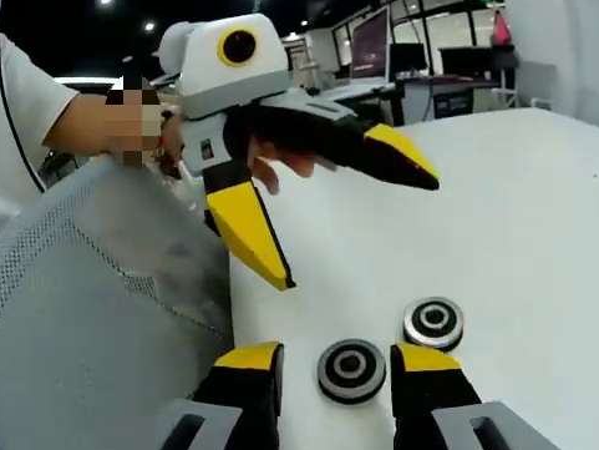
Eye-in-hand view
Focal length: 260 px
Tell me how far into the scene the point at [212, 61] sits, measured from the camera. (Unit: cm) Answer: 12.9 centimetres
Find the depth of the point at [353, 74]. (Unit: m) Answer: 0.838 metres
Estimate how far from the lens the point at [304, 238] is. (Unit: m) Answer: 0.300 metres
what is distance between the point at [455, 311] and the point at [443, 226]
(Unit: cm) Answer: 13.2 centimetres
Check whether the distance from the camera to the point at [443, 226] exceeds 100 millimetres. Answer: yes
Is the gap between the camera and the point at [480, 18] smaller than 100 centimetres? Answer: no
